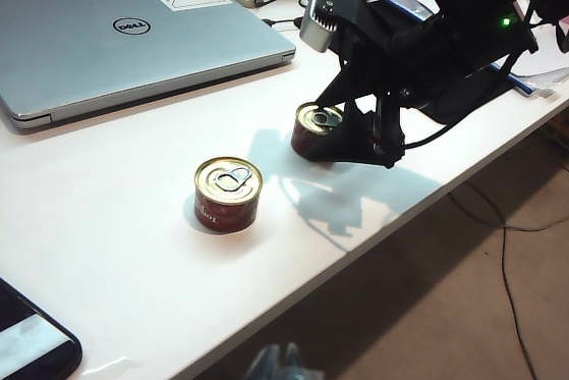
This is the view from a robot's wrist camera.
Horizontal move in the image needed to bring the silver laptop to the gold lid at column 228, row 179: right.
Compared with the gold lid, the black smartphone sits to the left in the photo.
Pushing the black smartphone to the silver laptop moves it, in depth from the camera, farther
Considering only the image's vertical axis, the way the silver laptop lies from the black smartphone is up.
